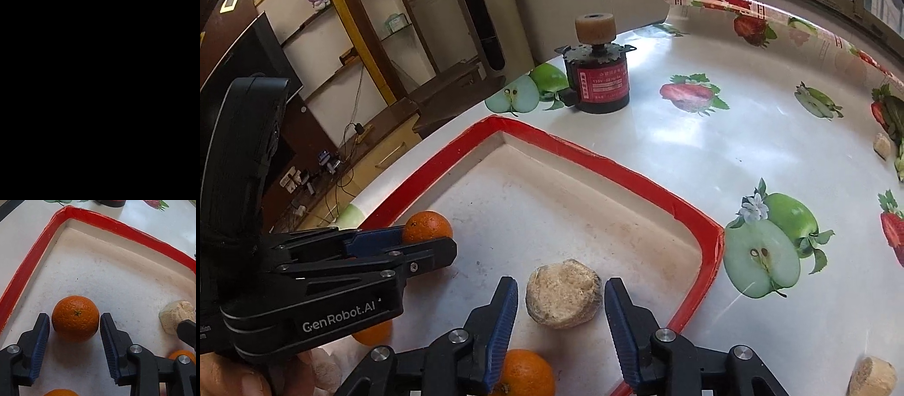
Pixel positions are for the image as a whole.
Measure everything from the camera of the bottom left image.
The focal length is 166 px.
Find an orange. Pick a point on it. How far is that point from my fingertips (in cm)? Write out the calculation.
Where the fingertips would meet: pixel (73, 318), depth ≈ 13.1 cm
Orange: pixel (75, 318), depth ≈ 10.6 cm
Ahead = object depth - fingertip depth = 10.6 - 13.1 = -2.5 cm
Right of the fingertips ≈ 0.1 cm
Down from the fingertips ≈ -0.7 cm
Straight-line distance = sqrt(ahead^2 + right^2 + down^2) = sqrt((-2.5)^2 + 0.1^2 + (-0.7)^2) = 2.6 cm
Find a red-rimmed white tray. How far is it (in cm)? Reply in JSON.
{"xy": [104, 221], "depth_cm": 16.9}
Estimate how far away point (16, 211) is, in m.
0.165
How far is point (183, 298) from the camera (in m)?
0.166
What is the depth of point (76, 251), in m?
0.174
